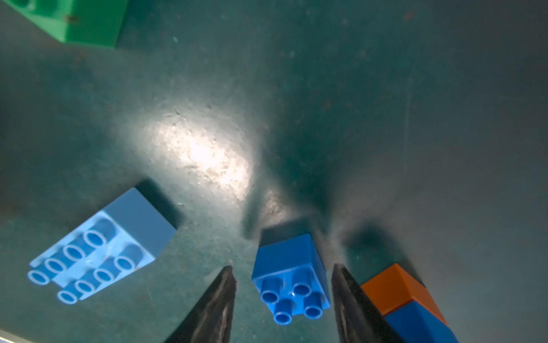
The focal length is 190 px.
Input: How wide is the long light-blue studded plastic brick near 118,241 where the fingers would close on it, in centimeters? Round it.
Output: approximately 3 centimeters
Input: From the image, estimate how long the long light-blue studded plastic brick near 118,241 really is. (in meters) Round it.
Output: approximately 0.07 meters
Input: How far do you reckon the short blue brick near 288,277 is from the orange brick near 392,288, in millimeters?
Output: approximately 59 millimeters
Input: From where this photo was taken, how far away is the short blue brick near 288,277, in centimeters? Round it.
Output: approximately 9 centimeters
